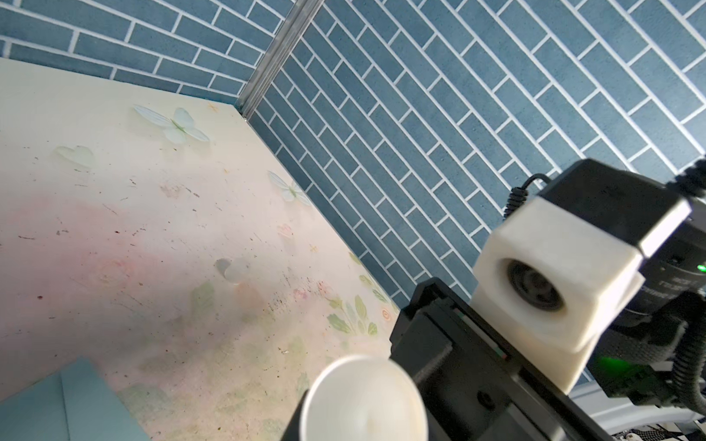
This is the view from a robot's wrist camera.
Input: Which is farther out, the spot at pixel (413, 164) or the spot at pixel (146, 249)?
[A] the spot at pixel (413, 164) [B] the spot at pixel (146, 249)
Output: [A]
Input: I want to know how far the spot at pixel (15, 412) is from the spot at pixel (48, 246).
[A] 13.8cm [B] 7.0cm
Output: [A]
Input: depth from camera for the spot at pixel (15, 412)
[A] 20.2cm [B] 10.3cm
Output: [A]
Input: how far away is the spot at pixel (415, 115) from the camera in this shot
[A] 8.7cm [B] 16.9cm [C] 32.8cm [D] 63.7cm
Output: [D]
Input: Along the viewing direction, how far away is the spot at pixel (48, 246)?
[A] 27.9cm [B] 13.2cm
Output: [A]
Input: How far into the scene is the spot at pixel (224, 436), counting from the camera?
[A] 27.8cm [B] 15.1cm
Output: [A]
Input: What distance is the spot at pixel (18, 284) from the camera at?
[A] 6.4cm [B] 12.5cm [C] 24.7cm [D] 48.6cm
Output: [C]
Input: I'd like to know the distance between the spot at pixel (224, 436) and the spot at pixel (18, 284).
[A] 21.8cm [B] 14.2cm
Output: [A]
